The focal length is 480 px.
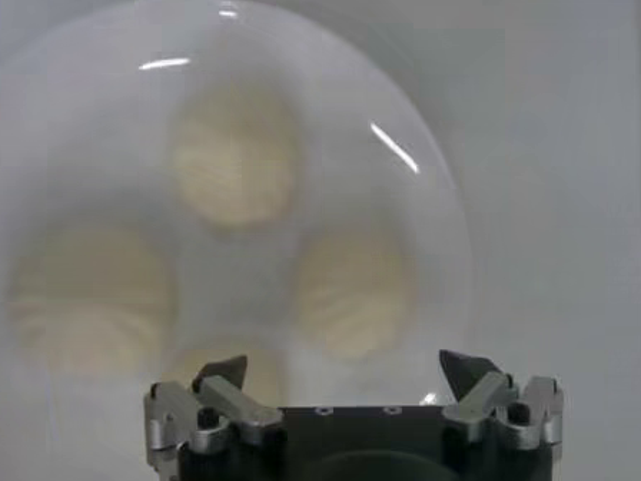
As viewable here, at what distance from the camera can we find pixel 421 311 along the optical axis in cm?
33.0

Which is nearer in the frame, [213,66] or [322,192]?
[213,66]

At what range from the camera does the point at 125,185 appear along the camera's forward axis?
0.912 feet

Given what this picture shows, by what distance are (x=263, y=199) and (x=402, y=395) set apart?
6.41 inches

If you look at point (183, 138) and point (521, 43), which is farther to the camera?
point (521, 43)

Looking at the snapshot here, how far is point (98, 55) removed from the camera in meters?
0.263

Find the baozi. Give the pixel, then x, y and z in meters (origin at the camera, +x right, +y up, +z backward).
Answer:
(236, 155), at (-0.053, 0.053, -0.301)

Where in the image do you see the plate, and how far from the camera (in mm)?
(22, 155), 255 mm

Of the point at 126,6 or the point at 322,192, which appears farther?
the point at 322,192

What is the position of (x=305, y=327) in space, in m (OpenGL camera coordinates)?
(-0.010, -0.057, -0.311)

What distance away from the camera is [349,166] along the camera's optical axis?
12.71 inches

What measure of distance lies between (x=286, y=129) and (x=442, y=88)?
0.135 metres

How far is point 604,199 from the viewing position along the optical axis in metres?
0.414

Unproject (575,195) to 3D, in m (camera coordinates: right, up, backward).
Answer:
(0.220, 0.039, -0.404)

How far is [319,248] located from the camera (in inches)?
12.48

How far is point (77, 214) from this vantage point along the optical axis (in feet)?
0.878

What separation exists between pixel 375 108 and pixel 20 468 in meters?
0.294

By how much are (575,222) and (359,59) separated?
0.237 metres

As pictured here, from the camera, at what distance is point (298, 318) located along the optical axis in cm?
31.0
